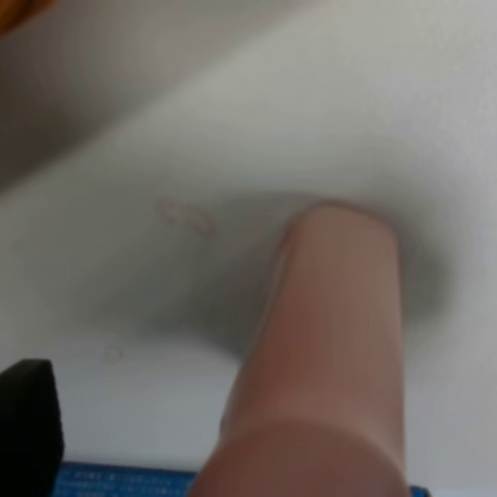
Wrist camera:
Q1. Up or down in the image to point at the pink bottle seen at column 323, row 353?
A1. up

